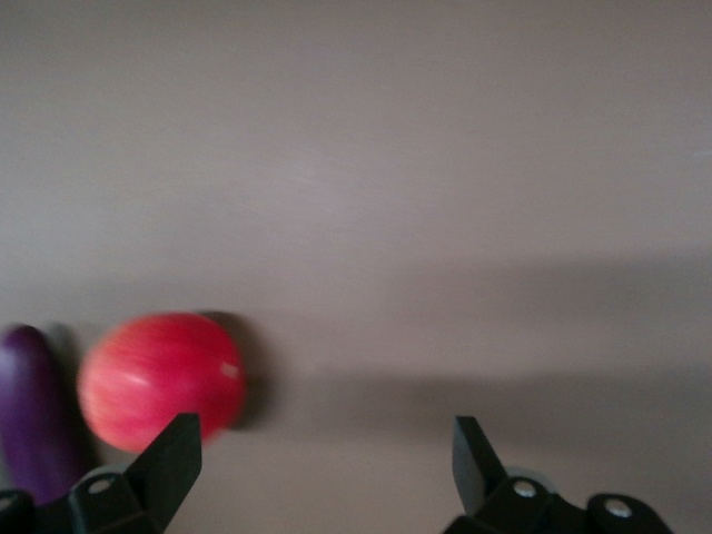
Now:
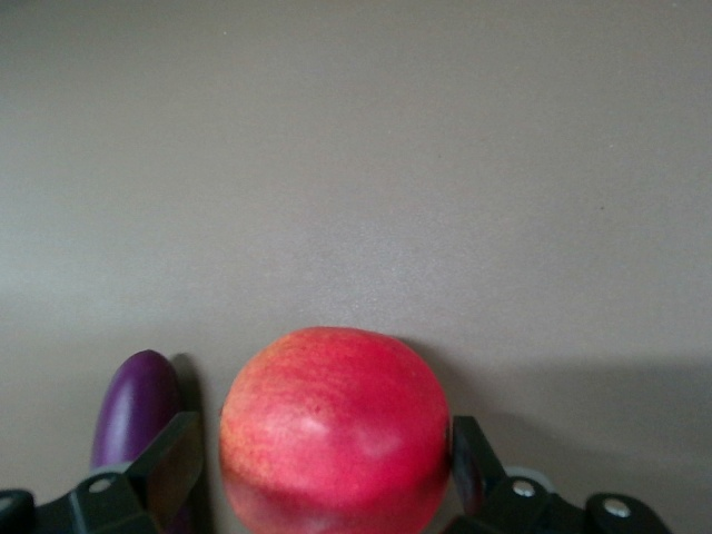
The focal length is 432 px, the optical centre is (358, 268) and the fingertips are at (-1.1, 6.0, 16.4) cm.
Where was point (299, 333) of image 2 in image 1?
[127, 324]
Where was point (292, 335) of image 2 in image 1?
[122, 326]
